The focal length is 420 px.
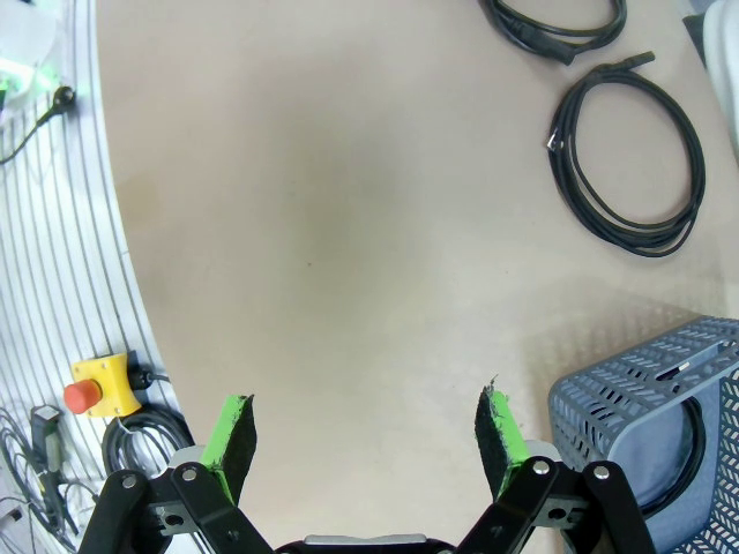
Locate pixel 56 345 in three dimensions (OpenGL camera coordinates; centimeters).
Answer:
(-45.5, -8.8, -48.3)

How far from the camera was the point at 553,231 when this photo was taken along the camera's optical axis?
0.310 m

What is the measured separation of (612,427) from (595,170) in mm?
211

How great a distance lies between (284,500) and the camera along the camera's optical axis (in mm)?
335

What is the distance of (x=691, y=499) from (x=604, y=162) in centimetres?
38.3

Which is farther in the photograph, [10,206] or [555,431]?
[10,206]

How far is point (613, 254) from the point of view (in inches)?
12.20

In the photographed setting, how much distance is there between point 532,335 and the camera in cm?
31.7

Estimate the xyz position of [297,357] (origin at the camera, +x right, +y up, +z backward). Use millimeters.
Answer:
(-56, -57, -324)

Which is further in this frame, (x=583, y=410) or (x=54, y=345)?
(x=54, y=345)

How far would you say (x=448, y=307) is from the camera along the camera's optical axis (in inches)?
12.50

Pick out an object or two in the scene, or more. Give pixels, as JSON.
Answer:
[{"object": "black cord", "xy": [693, 451]}]

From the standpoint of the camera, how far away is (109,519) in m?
0.067

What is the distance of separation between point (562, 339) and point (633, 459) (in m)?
0.155

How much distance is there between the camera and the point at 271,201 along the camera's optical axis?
31.6cm

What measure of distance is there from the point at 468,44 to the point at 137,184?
1.004 ft

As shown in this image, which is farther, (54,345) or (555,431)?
(54,345)

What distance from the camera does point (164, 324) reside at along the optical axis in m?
0.326
